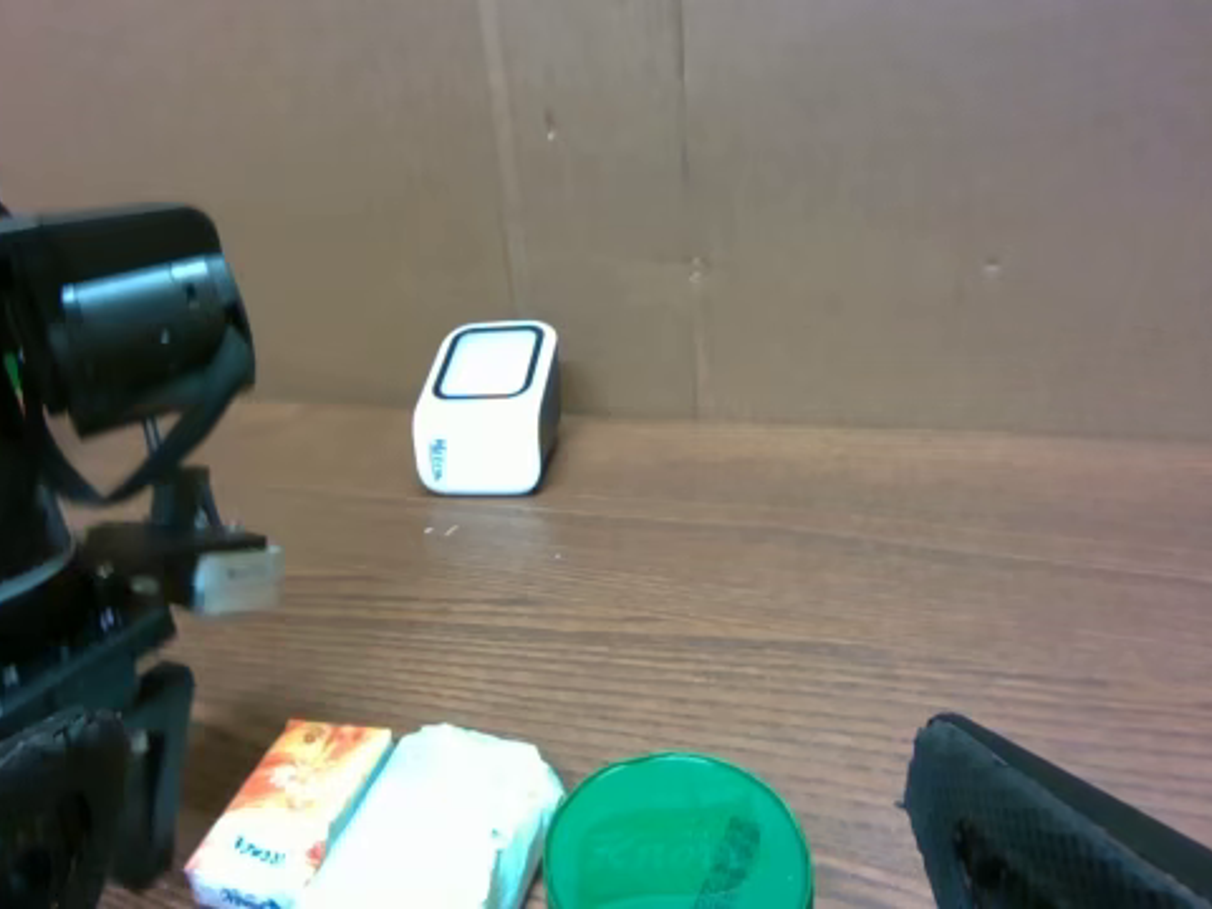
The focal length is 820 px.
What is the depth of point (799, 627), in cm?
40.0
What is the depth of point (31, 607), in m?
0.252
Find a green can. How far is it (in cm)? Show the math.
Position in the image: (675, 837)
Edge pixels: (551, 830), (799, 830)
Apparent span = 799 - 551 = 248 px
Physical span ≈ 6.2 cm
Distance = focal length × physical span / apparent span = 820 × 6.2 / 248 = 20.5 cm
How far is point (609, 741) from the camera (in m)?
0.350
